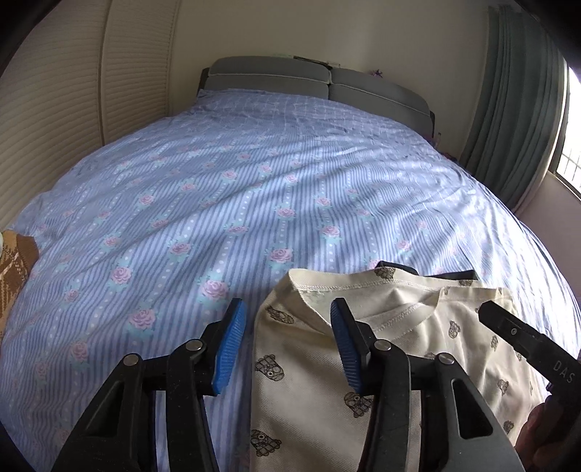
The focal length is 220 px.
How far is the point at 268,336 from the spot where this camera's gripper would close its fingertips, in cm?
4.0

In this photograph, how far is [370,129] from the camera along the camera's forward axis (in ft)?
3.21

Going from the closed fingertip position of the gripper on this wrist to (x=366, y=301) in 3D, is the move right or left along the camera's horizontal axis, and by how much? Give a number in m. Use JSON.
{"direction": "right", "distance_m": 0.064}

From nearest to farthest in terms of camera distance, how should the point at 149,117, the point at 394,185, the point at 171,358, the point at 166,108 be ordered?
the point at 171,358 → the point at 394,185 → the point at 149,117 → the point at 166,108

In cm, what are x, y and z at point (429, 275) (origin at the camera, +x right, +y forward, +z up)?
(16.8, 22.6, -3.4)

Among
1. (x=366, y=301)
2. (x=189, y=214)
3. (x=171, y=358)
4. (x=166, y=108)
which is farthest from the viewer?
(x=166, y=108)

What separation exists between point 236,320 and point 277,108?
3.765 feet

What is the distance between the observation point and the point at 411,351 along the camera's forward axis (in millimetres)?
141

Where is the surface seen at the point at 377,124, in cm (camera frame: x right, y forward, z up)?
(50.0, 104.1, 68.2)

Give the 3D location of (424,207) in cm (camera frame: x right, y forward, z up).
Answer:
(25.3, 35.4, 7.3)

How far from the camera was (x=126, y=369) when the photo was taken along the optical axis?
2.17 inches

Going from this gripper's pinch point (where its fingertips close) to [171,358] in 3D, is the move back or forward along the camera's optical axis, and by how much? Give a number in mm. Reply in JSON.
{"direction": "back", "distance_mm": 66}

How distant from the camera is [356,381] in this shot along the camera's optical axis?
66 mm

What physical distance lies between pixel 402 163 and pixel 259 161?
435 mm

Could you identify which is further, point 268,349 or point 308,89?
point 308,89

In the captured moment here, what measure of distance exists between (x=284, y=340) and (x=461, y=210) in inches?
20.06

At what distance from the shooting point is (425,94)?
4.577ft

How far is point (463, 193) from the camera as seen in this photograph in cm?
54.0

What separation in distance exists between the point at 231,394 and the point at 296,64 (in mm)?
1816

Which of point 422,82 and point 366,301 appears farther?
point 422,82

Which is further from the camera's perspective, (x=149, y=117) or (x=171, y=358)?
(x=149, y=117)

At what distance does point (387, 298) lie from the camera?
0.552ft

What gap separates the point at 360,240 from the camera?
0.805 feet

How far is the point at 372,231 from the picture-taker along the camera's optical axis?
10.23 inches

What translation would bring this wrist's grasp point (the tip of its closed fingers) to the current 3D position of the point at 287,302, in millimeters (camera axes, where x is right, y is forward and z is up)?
(0, 33, -6)

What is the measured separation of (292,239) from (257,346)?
0.12 metres

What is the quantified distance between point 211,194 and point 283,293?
0.19 meters
